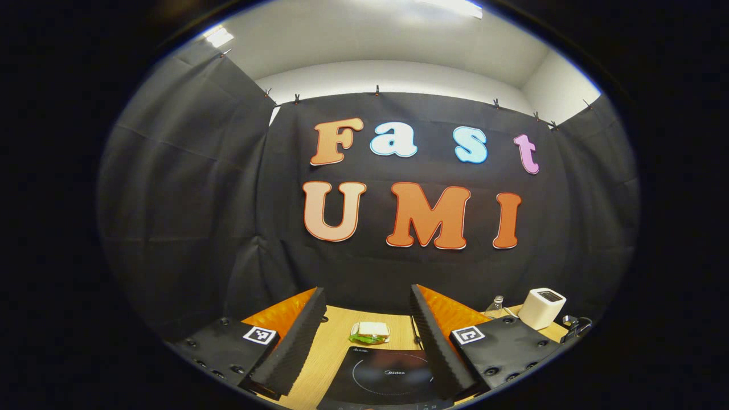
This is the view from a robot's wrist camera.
Measured from the camera, the closer of the spot at pixel 359,339 and the spot at pixel 363,326 is the spot at pixel 359,339.
Relative to the camera, the sandwich at pixel 370,332 sits at a depth of 0.480m.
The spot at pixel 324,258 has a depth from the camera of 0.822m.
The spot at pixel 324,258 lies at a distance from the sandwich at pixel 370,332 of about 0.451m.
